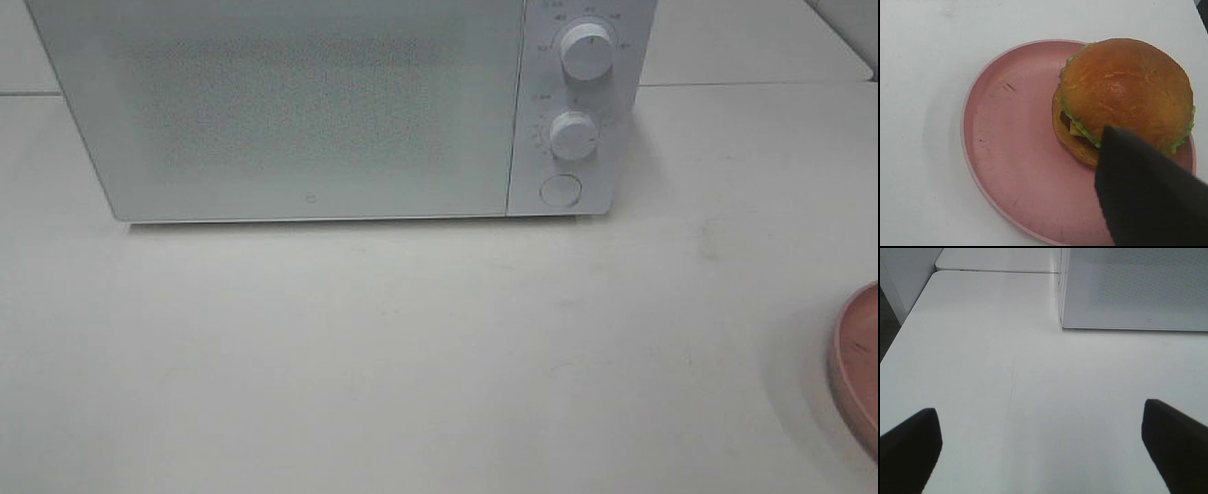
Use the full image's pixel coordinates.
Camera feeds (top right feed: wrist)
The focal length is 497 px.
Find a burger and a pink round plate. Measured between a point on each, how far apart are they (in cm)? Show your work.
Burger: pixel (1125, 99), depth ≈ 28.1 cm
Pink round plate: pixel (1020, 150), depth ≈ 36.2 cm
Difference across the image ≈ 6.7 cm
Depth difference = 36.2 − 28.1 = 8.1 cm
Straight-line distance = √(difference across the image² + depth difference²) = √(6.7² + 8.1²) = 10.5 cm
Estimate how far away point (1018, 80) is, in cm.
40.7
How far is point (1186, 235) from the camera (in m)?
0.108
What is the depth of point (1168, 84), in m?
0.283
